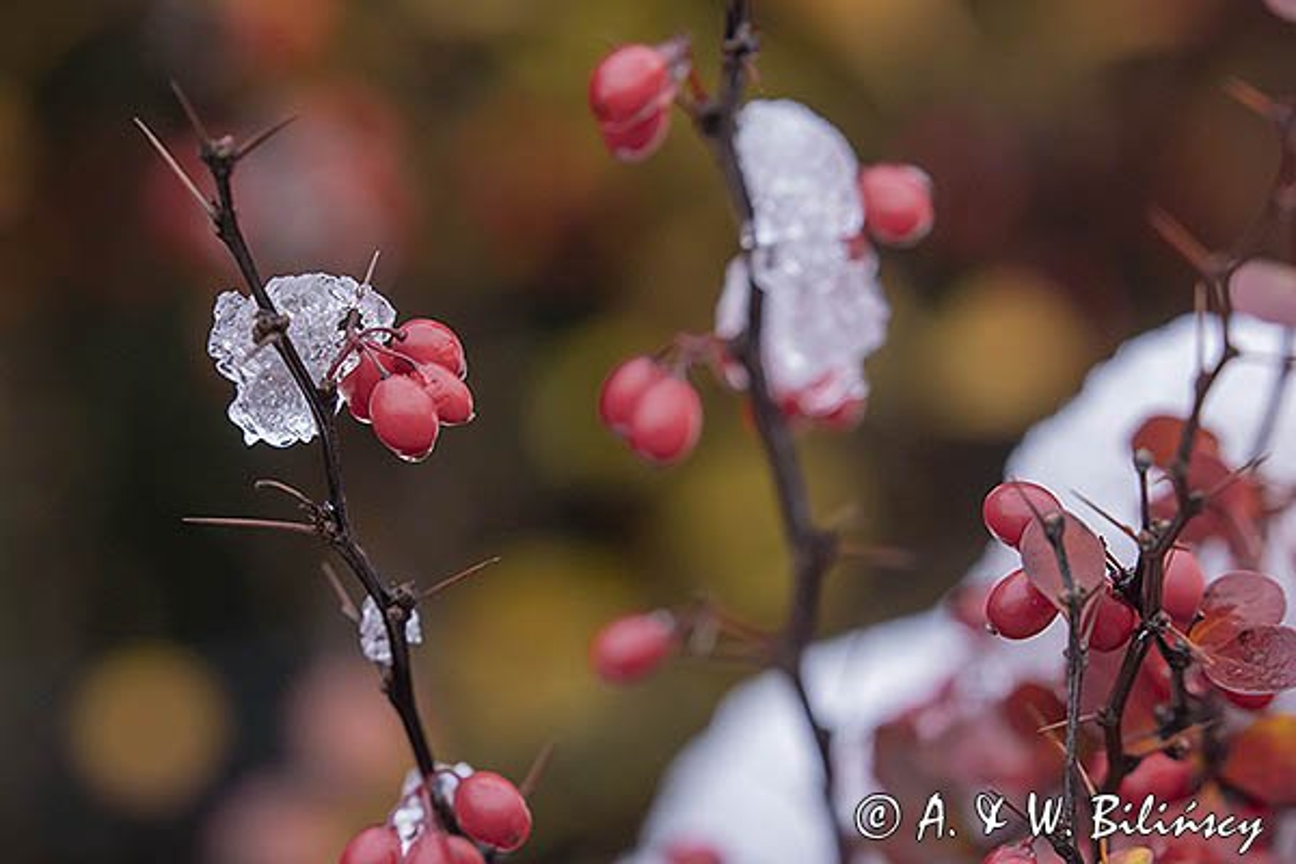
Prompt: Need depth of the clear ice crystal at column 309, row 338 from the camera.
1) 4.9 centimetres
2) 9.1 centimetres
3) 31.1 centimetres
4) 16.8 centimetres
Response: 3)

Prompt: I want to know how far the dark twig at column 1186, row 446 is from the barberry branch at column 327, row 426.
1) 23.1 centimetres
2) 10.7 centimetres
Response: 2)

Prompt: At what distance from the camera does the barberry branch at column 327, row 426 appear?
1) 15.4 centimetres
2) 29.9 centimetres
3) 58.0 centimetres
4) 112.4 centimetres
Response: 2)

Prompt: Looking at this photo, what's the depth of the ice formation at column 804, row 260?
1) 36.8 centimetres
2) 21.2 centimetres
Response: 1)

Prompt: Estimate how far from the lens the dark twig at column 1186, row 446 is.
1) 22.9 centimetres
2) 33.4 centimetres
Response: 2)

